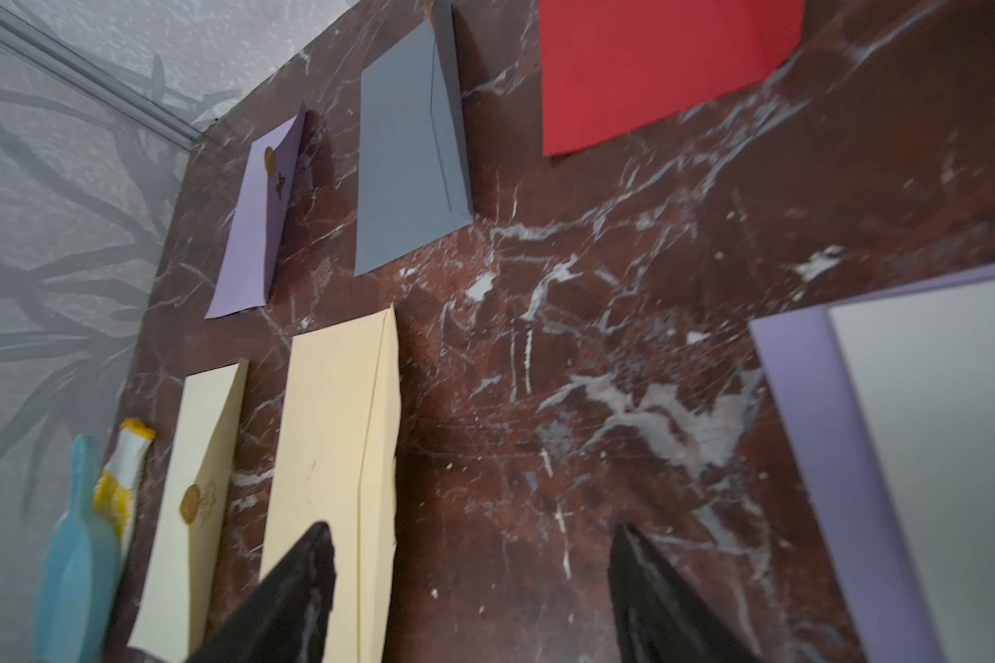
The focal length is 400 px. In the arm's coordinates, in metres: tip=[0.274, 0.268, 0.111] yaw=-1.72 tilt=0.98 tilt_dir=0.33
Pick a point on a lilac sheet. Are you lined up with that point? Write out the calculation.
Lilac sheet: at (794, 337)
Going straight down, the gripper lands at: (604, 511)
Gap right in the image: about 0.080 m
Gap up in the image: about 0.061 m
Image right, in the arm's axes = (cos(yaw), sin(yaw)) = (cos(-1.72), sin(-1.72)) = (-0.149, -0.989)
Image up, in the arm's axes = (-sin(yaw), cos(yaw)) = (0.989, -0.149)
Move = gap right * image right + gap up * image up = 0.080 * (-0.149, -0.989) + 0.061 * (0.989, -0.149) = (0.048, -0.088) m
Target = tip + move = (0.274, 0.268) + (0.048, -0.088) = (0.322, 0.180) m
Length of the move = sqrt(0.048^2 + (-0.088)^2) = 0.100 m
Lined up (within 0.02 m)? 0.100 >= 0.02, so no
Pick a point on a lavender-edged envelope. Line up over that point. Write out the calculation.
Lavender-edged envelope: at (271, 165)
Going straight down, the gripper lands at: (604, 511)
Gap right in the image: about -0.262 m
Gap up in the image: about 0.262 m
Image right, in the arm's axes = (cos(yaw), sin(yaw)) = (cos(-1.72), sin(-1.72)) = (-0.149, -0.989)
Image up, in the arm's axes = (-sin(yaw), cos(yaw)) = (0.989, -0.149)
Move = gap right * image right + gap up * image up = -0.262 * (-0.149, -0.989) + 0.262 * (0.989, -0.149) = (0.298, 0.220) m
Target = tip + move = (0.274, 0.268) + (0.298, 0.220) = (0.572, 0.488) m
Length of the move = sqrt(0.298^2 + 0.220^2) = 0.370 m
Lined up to begin with (within 0.02 m)? 0.370 >= 0.02, so no
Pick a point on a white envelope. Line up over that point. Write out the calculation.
White envelope: at (168, 629)
Going straight down, the gripper lands at: (604, 511)
Gap right in the image: about -0.357 m
Gap up in the image: about -0.097 m
Image right, in the arm's axes = (cos(yaw), sin(yaw)) = (cos(-1.72), sin(-1.72)) = (-0.149, -0.989)
Image up, in the arm's axes = (-sin(yaw), cos(yaw)) = (0.989, -0.149)
Move = gap right * image right + gap up * image up = -0.357 * (-0.149, -0.989) + (-0.097) * (0.989, -0.149) = (-0.043, 0.368) m
Target = tip + move = (0.274, 0.268) + (-0.043, 0.368) = (0.231, 0.636) m
Length of the move = sqrt((-0.043)^2 + 0.368^2) = 0.371 m
Lined up to begin with (within 0.02 m)? 0.371 >= 0.02, so no
